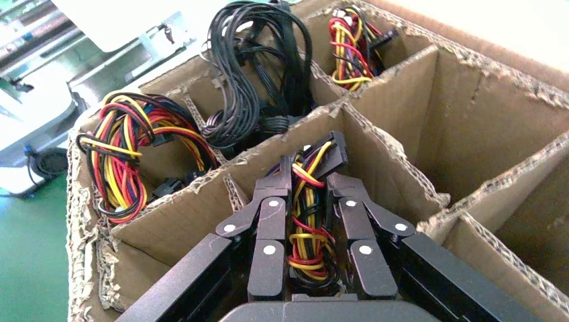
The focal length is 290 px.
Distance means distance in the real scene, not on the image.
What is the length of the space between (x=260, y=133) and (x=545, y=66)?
6.28 inches

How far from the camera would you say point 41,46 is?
1641 mm

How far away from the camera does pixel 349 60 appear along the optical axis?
18.9 cm

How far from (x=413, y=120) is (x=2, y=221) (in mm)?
1980

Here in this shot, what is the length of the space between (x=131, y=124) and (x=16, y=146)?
64.59 inches

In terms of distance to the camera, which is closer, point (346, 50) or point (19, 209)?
point (346, 50)

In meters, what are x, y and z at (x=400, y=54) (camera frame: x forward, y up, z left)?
(0.224, 0.084, -0.088)

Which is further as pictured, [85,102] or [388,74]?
[85,102]

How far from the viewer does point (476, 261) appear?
0.138m

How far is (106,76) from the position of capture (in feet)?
6.471

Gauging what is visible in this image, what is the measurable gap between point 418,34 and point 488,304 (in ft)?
0.610

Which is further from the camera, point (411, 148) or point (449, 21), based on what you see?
point (411, 148)

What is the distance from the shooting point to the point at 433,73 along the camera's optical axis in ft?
0.677

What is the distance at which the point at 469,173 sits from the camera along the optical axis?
0.229 m

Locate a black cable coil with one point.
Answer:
[251,80]

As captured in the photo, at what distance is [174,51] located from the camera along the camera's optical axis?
2044 millimetres

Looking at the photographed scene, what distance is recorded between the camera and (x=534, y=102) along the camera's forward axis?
0.156 metres

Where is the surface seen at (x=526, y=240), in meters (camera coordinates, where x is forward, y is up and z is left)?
(0.218, -0.058, -0.180)
